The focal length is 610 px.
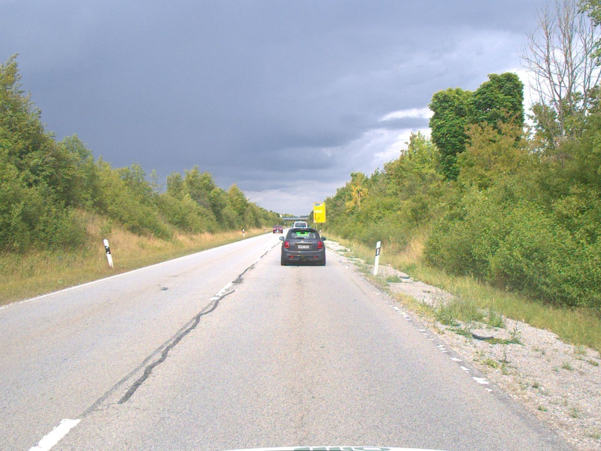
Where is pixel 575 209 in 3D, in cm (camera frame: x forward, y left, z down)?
(1349, -616, -33)

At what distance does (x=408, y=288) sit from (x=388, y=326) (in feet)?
21.9

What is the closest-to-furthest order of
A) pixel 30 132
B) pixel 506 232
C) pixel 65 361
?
pixel 65 361 → pixel 506 232 → pixel 30 132

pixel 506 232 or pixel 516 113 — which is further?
pixel 516 113

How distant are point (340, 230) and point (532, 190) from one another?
57.9m

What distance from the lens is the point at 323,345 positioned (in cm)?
779

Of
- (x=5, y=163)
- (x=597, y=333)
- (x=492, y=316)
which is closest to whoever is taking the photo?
(x=597, y=333)

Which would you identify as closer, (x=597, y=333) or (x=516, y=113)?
(x=597, y=333)

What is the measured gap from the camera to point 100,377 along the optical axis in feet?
20.0

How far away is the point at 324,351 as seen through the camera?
24.1ft

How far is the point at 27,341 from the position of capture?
26.0 ft

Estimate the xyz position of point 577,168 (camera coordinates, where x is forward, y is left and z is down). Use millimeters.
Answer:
(16704, -7682, -1490)

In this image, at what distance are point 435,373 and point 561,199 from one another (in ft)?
31.4

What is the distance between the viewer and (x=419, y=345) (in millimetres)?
7722

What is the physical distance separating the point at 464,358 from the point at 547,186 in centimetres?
1136

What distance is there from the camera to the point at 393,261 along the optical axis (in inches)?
1122

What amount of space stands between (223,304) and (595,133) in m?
9.41

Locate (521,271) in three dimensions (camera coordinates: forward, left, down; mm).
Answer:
(14220, -5200, 1042)

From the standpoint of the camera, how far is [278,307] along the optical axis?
11.3 metres

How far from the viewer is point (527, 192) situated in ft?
59.7

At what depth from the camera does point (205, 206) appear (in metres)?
73.9

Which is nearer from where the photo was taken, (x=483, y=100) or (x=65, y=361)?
(x=65, y=361)

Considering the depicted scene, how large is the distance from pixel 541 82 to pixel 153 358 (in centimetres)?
1524
